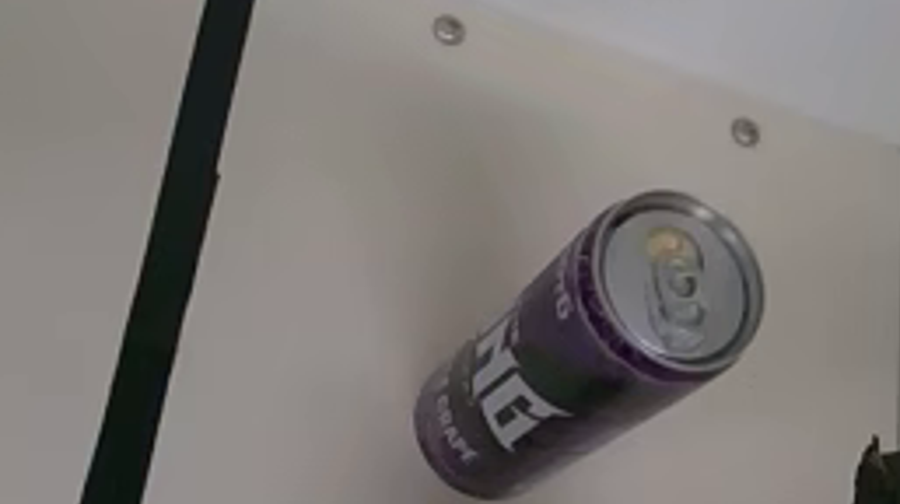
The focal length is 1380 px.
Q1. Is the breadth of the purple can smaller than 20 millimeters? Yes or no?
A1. no

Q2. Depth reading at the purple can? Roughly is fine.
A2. 380 millimeters

